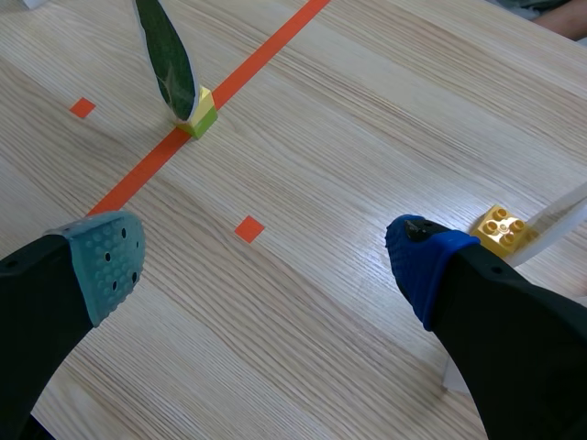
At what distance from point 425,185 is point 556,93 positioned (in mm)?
192

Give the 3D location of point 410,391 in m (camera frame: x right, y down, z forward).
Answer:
(0.084, 0.131, 0.270)

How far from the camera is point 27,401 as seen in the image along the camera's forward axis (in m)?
0.076

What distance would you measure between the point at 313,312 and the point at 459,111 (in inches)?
9.96

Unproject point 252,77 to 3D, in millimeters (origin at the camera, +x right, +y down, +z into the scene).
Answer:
(-49, -149, 378)

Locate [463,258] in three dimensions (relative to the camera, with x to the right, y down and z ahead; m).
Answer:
(0.040, 0.010, 0.088)

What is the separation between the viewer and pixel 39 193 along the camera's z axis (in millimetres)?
325

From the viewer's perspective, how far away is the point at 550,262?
0.309 meters

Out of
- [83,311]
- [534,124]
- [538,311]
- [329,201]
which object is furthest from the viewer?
[534,124]

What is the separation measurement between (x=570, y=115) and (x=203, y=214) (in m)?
0.384

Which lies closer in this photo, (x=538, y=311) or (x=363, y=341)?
(x=538, y=311)

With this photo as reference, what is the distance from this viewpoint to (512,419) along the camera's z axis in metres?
0.073

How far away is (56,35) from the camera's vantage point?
1.302 feet

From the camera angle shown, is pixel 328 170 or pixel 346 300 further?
pixel 328 170

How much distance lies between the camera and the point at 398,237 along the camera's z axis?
0.114m

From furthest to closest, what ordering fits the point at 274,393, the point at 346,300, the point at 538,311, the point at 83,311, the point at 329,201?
the point at 329,201, the point at 346,300, the point at 274,393, the point at 83,311, the point at 538,311

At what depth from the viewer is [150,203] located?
1.061 feet

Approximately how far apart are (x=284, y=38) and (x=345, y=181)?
189mm

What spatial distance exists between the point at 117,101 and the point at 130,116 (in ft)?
0.085

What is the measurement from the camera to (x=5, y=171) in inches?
13.11

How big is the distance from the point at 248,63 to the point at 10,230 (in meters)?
0.277

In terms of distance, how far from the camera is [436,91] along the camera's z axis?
37.6 cm

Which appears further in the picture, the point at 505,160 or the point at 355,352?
the point at 505,160
